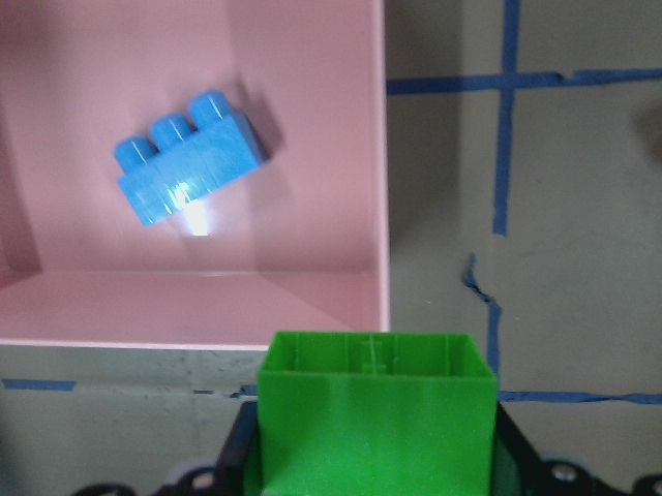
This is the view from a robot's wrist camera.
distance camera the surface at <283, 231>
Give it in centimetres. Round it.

36

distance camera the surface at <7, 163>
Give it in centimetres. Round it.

37

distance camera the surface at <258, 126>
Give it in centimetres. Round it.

34

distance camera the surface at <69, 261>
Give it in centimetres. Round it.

39

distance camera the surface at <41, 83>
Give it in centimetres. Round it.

34

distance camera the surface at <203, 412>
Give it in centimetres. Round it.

42

